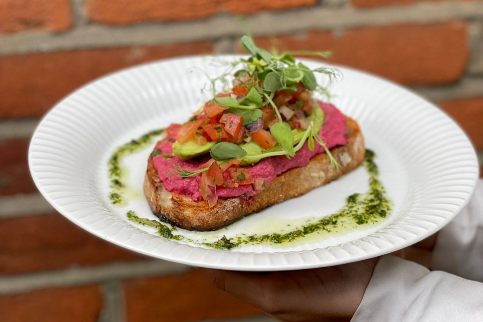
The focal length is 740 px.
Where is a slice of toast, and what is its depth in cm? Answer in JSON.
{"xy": [261, 200], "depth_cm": 44.4}
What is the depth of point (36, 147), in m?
0.430
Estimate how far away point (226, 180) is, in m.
0.425
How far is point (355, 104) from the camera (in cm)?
53.6
